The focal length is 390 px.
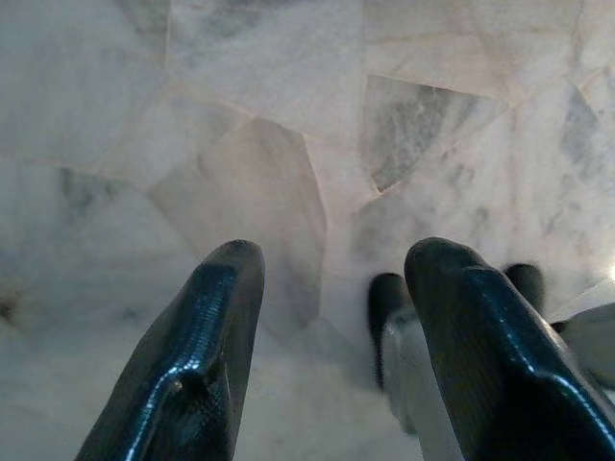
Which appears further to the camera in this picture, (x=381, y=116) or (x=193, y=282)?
(x=381, y=116)

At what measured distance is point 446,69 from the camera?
2.086 feet

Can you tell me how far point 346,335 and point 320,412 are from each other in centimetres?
13.6

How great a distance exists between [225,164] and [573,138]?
56.7 centimetres

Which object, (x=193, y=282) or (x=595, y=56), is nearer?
(x=193, y=282)

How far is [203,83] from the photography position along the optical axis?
0.642 m

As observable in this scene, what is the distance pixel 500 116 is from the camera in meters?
0.635

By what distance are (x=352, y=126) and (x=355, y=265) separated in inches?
8.91

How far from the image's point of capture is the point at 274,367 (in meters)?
0.644

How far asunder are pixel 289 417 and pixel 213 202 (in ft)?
1.236

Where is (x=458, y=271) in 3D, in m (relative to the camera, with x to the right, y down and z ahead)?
(0.028, 0.008, 0.075)

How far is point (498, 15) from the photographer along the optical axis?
63.6cm

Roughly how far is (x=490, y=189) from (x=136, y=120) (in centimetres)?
59.1

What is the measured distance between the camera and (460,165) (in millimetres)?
635

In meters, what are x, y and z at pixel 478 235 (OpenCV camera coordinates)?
(0.268, 0.010, 0.635)

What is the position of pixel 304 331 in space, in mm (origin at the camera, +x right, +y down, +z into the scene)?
(-14, 167, 642)

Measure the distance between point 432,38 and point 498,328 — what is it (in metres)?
0.682

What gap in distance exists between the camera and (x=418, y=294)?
0.096 meters

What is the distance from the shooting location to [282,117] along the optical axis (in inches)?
25.15

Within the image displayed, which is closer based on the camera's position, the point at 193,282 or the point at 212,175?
the point at 193,282

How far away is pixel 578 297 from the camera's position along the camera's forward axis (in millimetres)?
635
